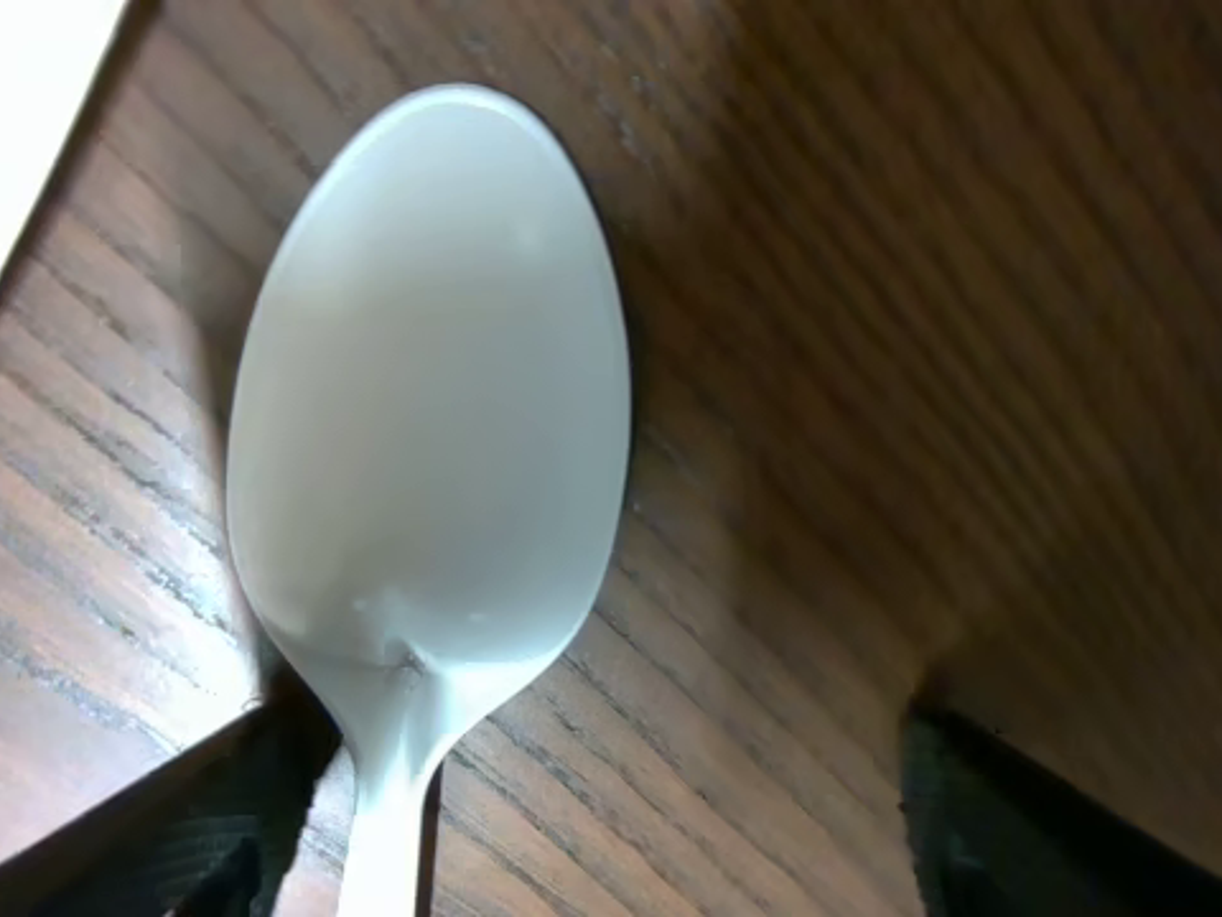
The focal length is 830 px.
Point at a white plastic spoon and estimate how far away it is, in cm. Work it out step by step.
Position in the image: (431, 383)
Endpoints: (228, 491), (622, 511)
Size in the image = sqrt((622 - 228)^2 + (511 - 491)^2) = 395 px
Real size: about 4.0 cm
Depth = focal length * real size / size in the image = 830 * 4.0 / 395 = 8.4 cm
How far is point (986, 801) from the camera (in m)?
0.073
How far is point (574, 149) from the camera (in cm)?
7.1
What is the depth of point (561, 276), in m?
0.074
